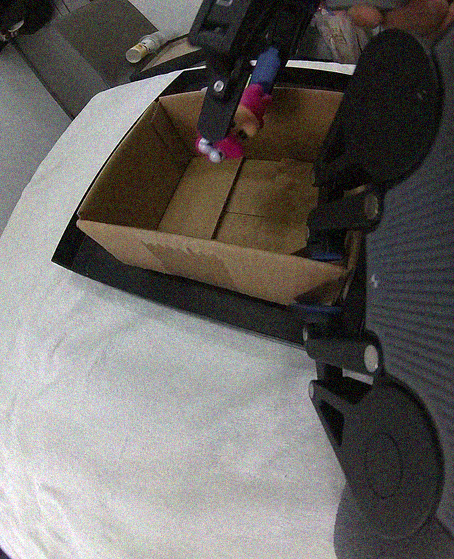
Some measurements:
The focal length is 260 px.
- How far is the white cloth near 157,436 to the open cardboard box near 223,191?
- ~22.5 cm.
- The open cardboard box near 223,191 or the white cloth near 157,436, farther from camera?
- The open cardboard box.
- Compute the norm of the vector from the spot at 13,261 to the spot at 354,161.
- ~50.9 cm.
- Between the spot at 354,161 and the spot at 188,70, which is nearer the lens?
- The spot at 354,161.
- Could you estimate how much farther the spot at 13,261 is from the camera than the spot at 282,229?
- ~13.6 cm.
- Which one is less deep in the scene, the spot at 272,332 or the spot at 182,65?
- The spot at 272,332.
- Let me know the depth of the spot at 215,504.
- ~15.3 cm.
